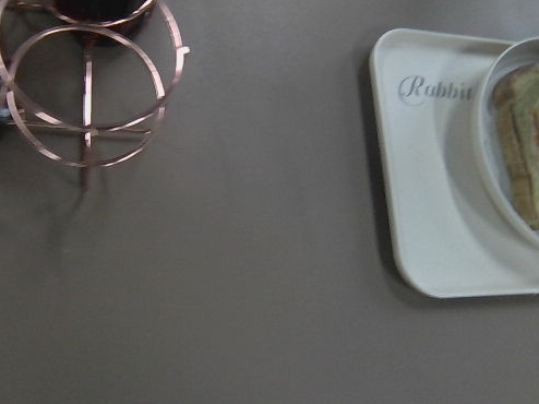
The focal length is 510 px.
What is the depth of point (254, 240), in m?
0.36
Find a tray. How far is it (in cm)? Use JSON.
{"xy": [457, 249], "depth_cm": 40.2}
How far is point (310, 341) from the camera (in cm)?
35.7
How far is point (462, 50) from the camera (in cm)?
44.0
